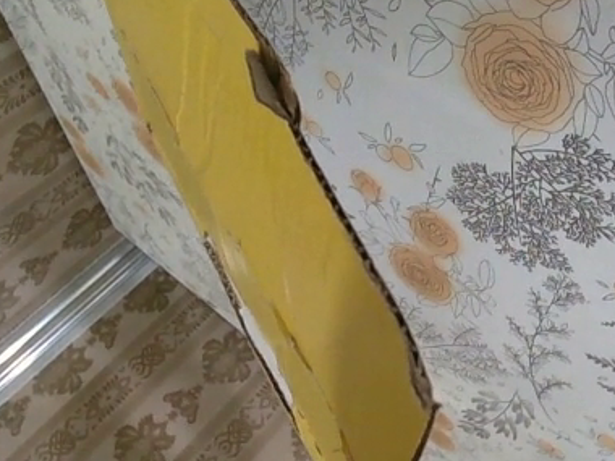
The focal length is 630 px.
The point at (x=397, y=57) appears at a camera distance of 9.0 inches.
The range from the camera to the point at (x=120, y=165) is 22.2 inches.
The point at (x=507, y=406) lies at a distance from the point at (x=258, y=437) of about 16.2 inches.
